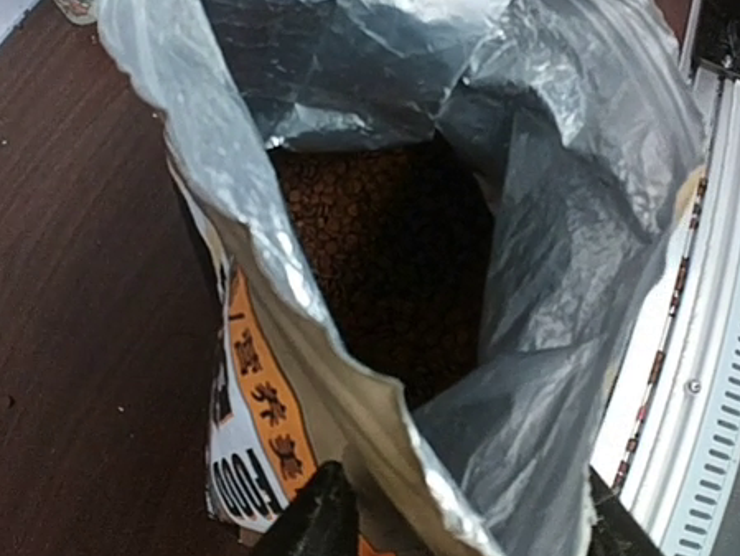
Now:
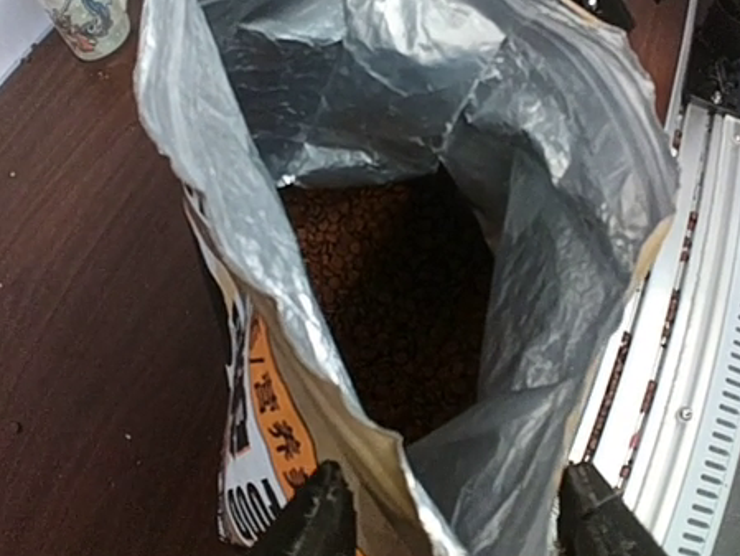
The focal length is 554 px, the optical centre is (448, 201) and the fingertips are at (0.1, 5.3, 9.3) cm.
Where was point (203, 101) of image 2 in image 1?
[173, 27]
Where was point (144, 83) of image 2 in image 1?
[105, 0]
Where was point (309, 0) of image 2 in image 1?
out of view
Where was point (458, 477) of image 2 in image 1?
[466, 445]
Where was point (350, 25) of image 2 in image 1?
out of view
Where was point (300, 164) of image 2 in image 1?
[290, 125]
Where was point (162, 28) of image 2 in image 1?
out of view
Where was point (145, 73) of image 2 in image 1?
out of view
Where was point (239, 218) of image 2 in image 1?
[210, 150]
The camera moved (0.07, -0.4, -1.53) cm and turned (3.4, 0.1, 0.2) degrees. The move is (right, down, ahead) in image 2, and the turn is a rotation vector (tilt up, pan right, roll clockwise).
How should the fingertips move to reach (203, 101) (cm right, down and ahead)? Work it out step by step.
In image 1: (173, 27)
Lens distortion: too large to triangulate
Depth by eye: about 10.2 cm
Right of the camera: about -4.9 cm
Down from the camera: about -2.0 cm
Offset = (right, down, depth) - fingertips = (-4.9, -2.0, 10.2) - (0.1, 5.3, 9.3) = (-5.0, -7.3, 0.9) cm
Would closing now pinch that exact spot? no
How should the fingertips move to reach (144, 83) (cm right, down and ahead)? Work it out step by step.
In image 1: (105, 0)
Lens distortion: too large to triangulate
Depth by eye: about 9.0 cm
Right of the camera: about -5.6 cm
Down from the camera: about -2.2 cm
Offset = (right, down, depth) - fingertips = (-5.6, -2.2, 9.0) - (0.1, 5.3, 9.3) = (-5.7, -7.5, -0.3) cm
Would closing now pinch that exact spot? no
